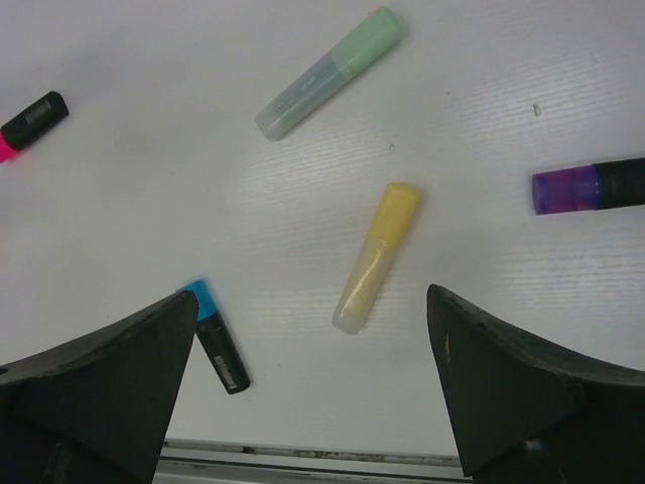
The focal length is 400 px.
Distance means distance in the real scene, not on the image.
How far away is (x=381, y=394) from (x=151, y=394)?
9.36 inches

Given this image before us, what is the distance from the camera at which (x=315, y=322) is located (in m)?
0.32

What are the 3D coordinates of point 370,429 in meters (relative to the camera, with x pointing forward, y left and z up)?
(0.323, -0.037, -0.150)

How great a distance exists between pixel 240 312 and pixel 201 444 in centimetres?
15.2

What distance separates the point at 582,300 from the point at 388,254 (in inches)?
5.05

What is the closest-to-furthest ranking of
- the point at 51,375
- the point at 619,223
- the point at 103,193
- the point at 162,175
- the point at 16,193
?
the point at 51,375 < the point at 619,223 < the point at 162,175 < the point at 103,193 < the point at 16,193

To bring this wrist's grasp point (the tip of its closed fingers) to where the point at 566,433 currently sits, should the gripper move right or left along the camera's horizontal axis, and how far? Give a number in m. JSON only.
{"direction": "right", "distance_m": 0.044}

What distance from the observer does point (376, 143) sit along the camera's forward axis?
27.9 centimetres

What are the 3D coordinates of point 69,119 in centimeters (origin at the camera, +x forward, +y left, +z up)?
(36.2, 23.4, 11.5)

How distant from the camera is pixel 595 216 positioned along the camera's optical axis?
24.5 centimetres

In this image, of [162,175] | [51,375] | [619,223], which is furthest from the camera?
[162,175]

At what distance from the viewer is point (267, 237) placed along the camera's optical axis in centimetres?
32.0

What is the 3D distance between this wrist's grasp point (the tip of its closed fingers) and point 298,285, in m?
0.17

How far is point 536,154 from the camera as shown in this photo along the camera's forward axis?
249 millimetres

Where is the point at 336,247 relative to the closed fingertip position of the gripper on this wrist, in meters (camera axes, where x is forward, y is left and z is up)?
(0.154, -0.014, 0.017)

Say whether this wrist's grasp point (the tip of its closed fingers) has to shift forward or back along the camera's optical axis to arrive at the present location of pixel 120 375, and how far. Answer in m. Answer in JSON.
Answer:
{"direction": "back", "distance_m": 0.055}

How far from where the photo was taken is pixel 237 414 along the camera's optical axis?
0.36 m

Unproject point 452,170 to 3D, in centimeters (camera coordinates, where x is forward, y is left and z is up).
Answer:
(26.6, -8.5, 5.0)

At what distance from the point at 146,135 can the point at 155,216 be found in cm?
6.9

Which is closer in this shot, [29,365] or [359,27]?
[29,365]

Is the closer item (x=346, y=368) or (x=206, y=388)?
(x=346, y=368)

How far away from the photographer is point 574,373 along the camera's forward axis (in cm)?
6.8

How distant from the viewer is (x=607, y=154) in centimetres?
23.7

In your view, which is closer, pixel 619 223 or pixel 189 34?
pixel 619 223

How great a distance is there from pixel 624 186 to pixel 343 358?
0.725 ft

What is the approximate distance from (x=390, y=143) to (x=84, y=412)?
0.24 meters

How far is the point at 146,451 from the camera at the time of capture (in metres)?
0.11
